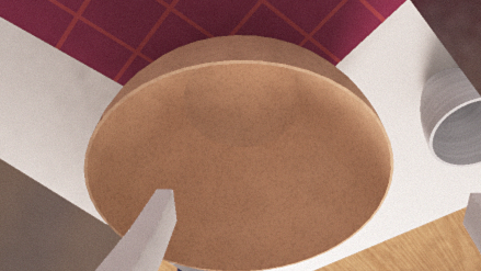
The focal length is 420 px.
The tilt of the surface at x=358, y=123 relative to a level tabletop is 63°.
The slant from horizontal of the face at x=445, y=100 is 85°.
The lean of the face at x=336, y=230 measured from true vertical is 5°.
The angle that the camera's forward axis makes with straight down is 41°.
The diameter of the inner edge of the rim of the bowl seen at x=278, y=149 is 14.7 cm.
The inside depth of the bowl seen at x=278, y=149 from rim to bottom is 7.0 cm.
